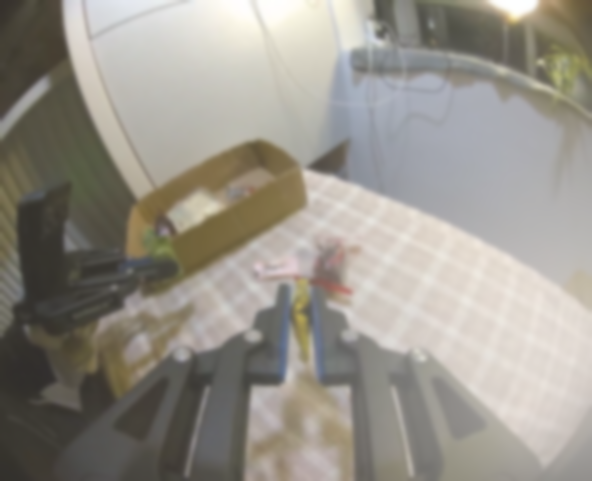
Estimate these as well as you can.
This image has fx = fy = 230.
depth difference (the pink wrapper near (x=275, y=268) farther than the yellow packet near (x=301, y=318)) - 5 inches
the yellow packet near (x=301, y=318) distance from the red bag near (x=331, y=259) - 4 inches
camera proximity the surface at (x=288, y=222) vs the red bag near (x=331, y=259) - the red bag near (x=331, y=259)
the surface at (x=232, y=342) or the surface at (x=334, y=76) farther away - the surface at (x=334, y=76)
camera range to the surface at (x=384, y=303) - 8 inches
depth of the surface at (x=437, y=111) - 18 inches
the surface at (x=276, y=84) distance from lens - 18 inches
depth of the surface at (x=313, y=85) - 21 inches
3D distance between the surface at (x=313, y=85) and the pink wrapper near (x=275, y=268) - 21 inches
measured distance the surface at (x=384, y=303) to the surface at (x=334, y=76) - 26 inches
